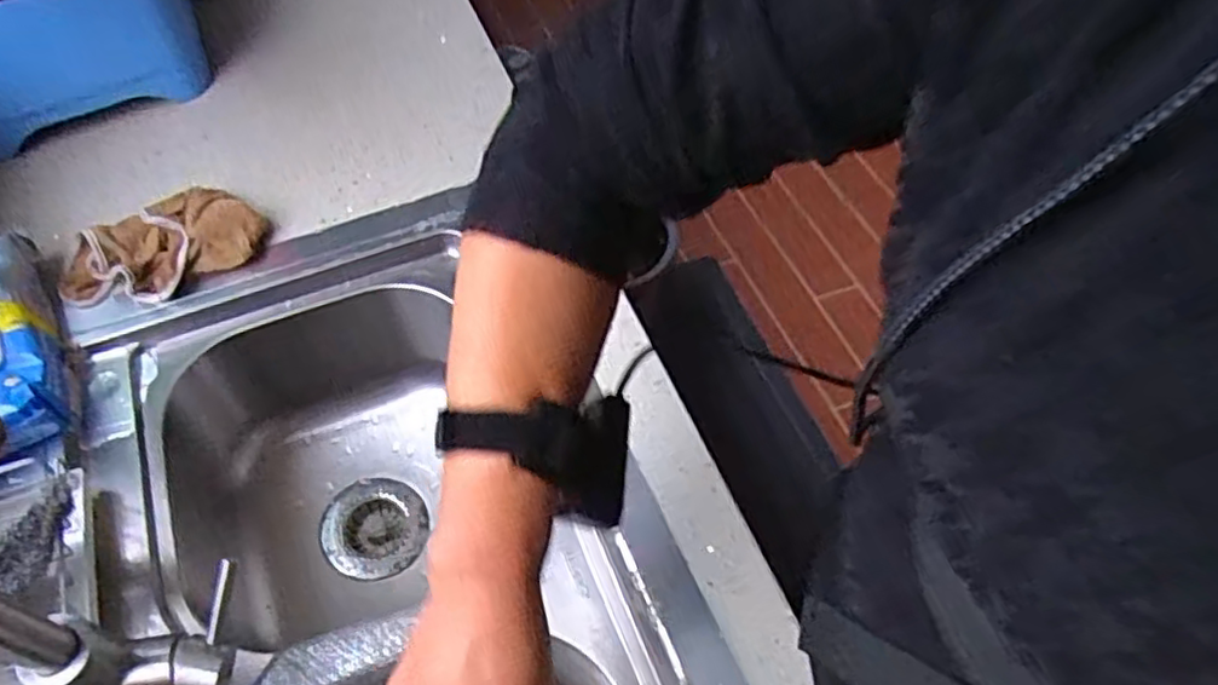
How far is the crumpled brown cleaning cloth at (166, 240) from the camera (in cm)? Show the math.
Edge pixels: (61, 295), (266, 216)
True size: about 20.3 cm
Size in pixels = sqrt((266 - 61)^2 + (295 - 216)^2) = 220 px
Focal length: about 780 px
Distance from the camera = focal length * true size / size in pixels = 780 * 20.3 / 220 = 72.0 cm
